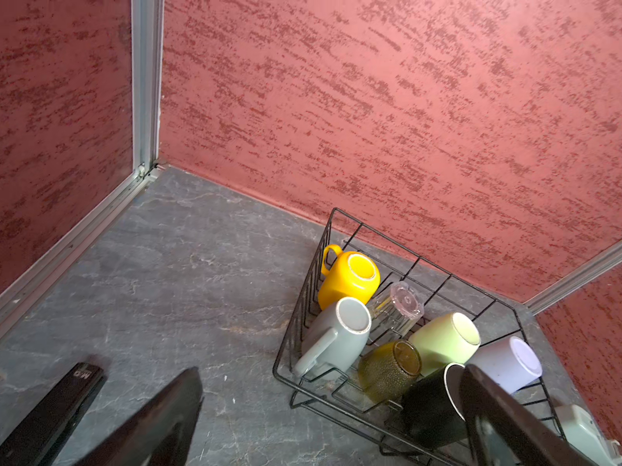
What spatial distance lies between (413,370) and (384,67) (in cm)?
46.7

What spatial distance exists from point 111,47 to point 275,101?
25.0 centimetres

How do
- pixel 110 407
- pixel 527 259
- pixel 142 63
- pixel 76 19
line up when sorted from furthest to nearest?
1. pixel 527 259
2. pixel 142 63
3. pixel 76 19
4. pixel 110 407

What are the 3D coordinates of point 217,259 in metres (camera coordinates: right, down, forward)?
(-0.163, 0.045, 0.479)

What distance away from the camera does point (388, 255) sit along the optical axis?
2.265 feet

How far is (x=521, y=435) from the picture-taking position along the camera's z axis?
6.3cm

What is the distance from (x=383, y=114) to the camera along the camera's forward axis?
19.84 inches

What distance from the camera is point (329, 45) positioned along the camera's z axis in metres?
0.44

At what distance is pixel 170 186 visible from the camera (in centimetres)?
55.1

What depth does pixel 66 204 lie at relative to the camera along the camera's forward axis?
17.13 inches

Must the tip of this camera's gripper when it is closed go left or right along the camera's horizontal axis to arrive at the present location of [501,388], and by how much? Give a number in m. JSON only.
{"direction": "right", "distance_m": 0.051}

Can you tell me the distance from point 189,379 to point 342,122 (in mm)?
514

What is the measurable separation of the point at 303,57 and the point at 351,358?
0.47 metres

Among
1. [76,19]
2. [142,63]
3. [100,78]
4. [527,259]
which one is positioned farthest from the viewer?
[527,259]

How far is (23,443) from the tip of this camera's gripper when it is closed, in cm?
30.6

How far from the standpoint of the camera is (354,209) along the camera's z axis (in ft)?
2.16

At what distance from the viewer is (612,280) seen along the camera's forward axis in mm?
676

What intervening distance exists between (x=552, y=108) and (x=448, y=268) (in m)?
0.45

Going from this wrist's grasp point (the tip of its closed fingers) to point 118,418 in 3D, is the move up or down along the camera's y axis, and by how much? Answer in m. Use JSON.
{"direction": "down", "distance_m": 0.138}

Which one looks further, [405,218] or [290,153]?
[405,218]

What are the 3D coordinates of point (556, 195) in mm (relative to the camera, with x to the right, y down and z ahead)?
(592, -84, 584)

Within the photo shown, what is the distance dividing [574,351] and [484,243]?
41.7 centimetres

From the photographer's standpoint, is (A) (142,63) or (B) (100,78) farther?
(A) (142,63)

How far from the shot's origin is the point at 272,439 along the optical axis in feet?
1.10

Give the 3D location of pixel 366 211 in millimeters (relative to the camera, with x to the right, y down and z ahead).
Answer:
(144, -53, 658)

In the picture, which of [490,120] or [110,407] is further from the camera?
[490,120]

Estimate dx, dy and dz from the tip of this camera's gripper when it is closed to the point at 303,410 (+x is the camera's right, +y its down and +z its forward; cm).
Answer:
(-1.7, 18.3, 27.6)
